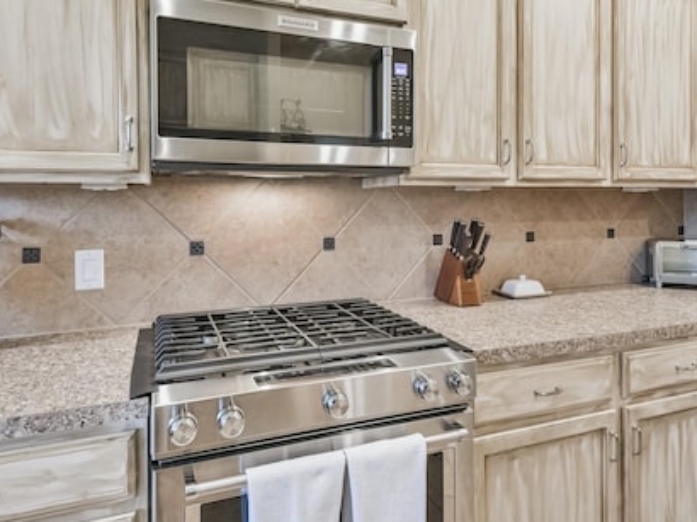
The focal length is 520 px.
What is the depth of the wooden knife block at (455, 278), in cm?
199.8
